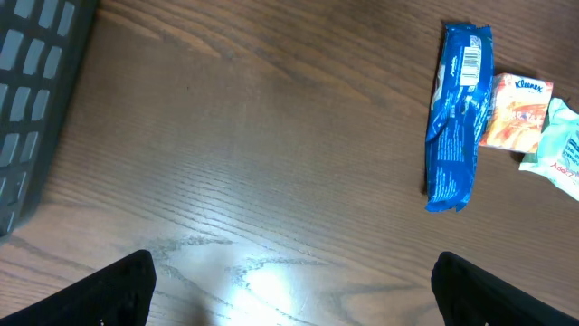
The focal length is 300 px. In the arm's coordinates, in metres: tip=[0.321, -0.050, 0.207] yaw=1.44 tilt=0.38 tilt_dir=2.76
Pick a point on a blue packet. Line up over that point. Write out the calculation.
Blue packet: pixel (461, 112)
Going straight down, the gripper lands at: (271, 177)
Error right in the image ≈ 0.192 m
Error up in the image ≈ 0.069 m
Image right, in the arm's axes = (cos(yaw), sin(yaw)) = (cos(1.44), sin(1.44)) = (0.130, 0.991)
Image up, in the arm's axes = (-sin(yaw), cos(yaw)) = (-0.991, 0.130)
Move = error right * image right + error up * image up = 0.192 * (0.130, 0.991) + 0.069 * (-0.991, 0.130) = (-0.043, 0.199) m
New position = tip + move = (0.321, -0.050) + (-0.043, 0.199) = (0.278, 0.149) m
Length of the move = sqrt((-0.043)^2 + 0.199^2) = 0.204 m
Lined up already (within 0.02 m)? 0.204 >= 0.02, so no
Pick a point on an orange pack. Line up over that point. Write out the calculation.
Orange pack: pixel (521, 93)
Going straight down, the gripper lands at: (271, 177)
Error right in the image ≈ 0.247 m
Error up in the image ≈ 0.087 m
Image right, in the arm's axes = (cos(yaw), sin(yaw)) = (cos(1.44), sin(1.44)) = (0.130, 0.991)
Image up, in the arm's axes = (-sin(yaw), cos(yaw)) = (-0.991, 0.130)
Move = error right * image right + error up * image up = 0.247 * (0.130, 0.991) + 0.087 * (-0.991, 0.130) = (-0.054, 0.256) m
New position = tip + move = (0.321, -0.050) + (-0.054, 0.256) = (0.267, 0.206) m
Length of the move = sqrt((-0.054)^2 + 0.256^2) = 0.262 m
Lined up already (within 0.02 m)? 0.262 >= 0.02, so no
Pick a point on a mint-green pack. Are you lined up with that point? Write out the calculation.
Mint-green pack: pixel (554, 162)
Going straight down, the gripper lands at: (271, 177)
Error right in the image ≈ 0.288 m
Error up in the image ≈ 0.019 m
Image right, in the arm's axes = (cos(yaw), sin(yaw)) = (cos(1.44), sin(1.44)) = (0.130, 0.991)
Image up, in the arm's axes = (-sin(yaw), cos(yaw)) = (-0.991, 0.130)
Move = error right * image right + error up * image up = 0.288 * (0.130, 0.991) + 0.019 * (-0.991, 0.130) = (0.019, 0.288) m
New position = tip + move = (0.321, -0.050) + (0.019, 0.288) = (0.340, 0.238) m
Length of the move = sqrt(0.019^2 + 0.288^2) = 0.289 m
Lined up (within 0.02 m)? 0.289 >= 0.02, so no
